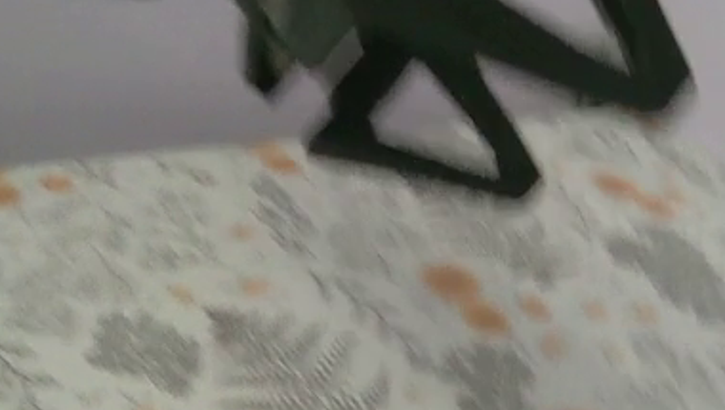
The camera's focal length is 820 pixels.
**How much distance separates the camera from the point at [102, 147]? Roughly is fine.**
Its depth is about 66 cm.

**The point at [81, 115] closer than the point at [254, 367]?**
No.

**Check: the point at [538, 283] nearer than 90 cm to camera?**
Yes.

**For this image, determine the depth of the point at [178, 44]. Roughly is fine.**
Around 64 cm.

